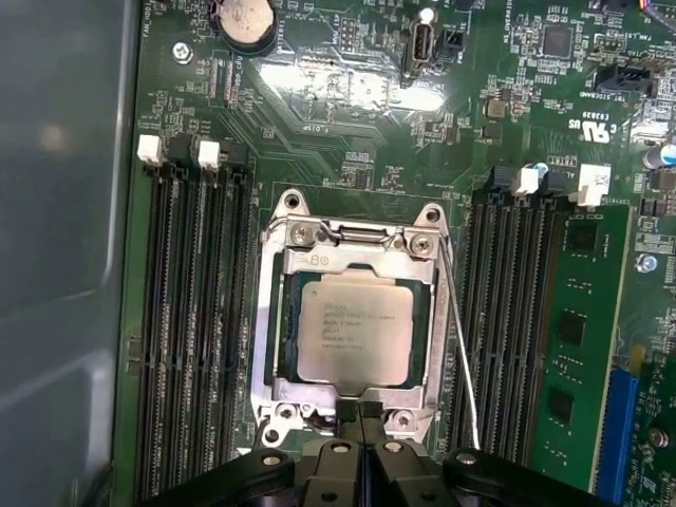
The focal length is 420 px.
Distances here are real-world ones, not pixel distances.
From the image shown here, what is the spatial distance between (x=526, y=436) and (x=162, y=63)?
0.679 ft

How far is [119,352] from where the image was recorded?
0.531 feet

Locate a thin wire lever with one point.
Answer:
(464, 355)

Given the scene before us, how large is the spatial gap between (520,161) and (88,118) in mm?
158

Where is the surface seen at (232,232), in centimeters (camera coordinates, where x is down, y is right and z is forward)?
(-1.0, -3.9, 16.1)

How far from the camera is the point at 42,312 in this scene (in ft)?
0.39

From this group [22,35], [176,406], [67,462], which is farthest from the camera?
[176,406]

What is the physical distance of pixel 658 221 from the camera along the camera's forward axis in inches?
6.83

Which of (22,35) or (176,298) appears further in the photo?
(176,298)

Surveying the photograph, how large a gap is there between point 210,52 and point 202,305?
97 mm

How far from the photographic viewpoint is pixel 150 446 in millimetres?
164

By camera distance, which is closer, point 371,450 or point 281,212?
point 371,450

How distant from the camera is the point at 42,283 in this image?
0.12 meters

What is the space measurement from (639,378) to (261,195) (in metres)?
0.17

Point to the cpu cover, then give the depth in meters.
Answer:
[265, 329], 0.163 meters

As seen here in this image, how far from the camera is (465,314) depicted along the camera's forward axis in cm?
16.8

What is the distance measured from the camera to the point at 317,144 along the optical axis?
0.536 ft

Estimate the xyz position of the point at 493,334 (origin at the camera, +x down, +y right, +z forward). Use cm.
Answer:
(3.1, 6.4, 16.9)

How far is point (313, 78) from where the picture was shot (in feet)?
0.53
